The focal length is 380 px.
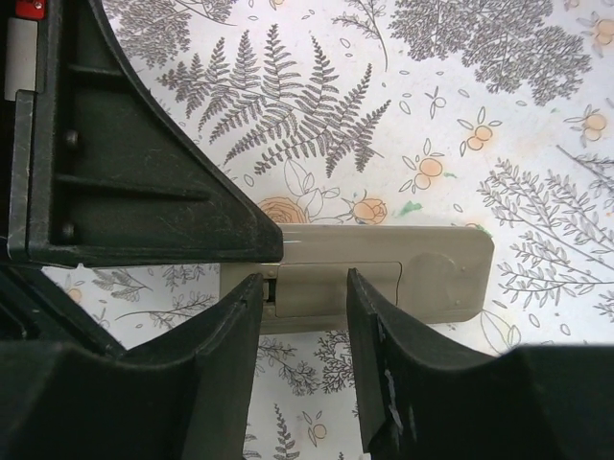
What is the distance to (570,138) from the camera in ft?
0.69

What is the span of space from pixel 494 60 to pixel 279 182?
0.15 m

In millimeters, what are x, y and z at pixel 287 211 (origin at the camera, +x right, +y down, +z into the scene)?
(-12, -14, 228)

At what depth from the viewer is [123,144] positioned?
0.13m

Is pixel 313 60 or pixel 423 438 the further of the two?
pixel 313 60

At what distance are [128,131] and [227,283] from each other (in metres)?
0.07

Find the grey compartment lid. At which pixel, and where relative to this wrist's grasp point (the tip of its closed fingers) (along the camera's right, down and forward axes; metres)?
(322, 287), offset (0.008, 0.004, 0.014)

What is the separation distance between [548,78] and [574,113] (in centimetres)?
2.6

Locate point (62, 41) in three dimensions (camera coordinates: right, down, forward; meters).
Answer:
(-0.075, -0.059, 0.114)

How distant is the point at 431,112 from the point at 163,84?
178 millimetres

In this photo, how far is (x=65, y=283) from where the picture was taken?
242 mm

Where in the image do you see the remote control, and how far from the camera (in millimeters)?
(437,279), 178 millimeters

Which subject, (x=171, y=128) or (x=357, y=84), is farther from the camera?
(x=357, y=84)

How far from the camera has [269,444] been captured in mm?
207

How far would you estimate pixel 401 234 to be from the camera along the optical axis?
0.17 m

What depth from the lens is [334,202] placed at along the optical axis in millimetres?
225

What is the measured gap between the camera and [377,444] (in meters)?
0.09

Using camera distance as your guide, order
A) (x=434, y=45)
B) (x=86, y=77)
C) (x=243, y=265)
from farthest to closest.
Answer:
(x=434, y=45), (x=243, y=265), (x=86, y=77)

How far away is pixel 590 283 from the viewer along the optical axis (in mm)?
197
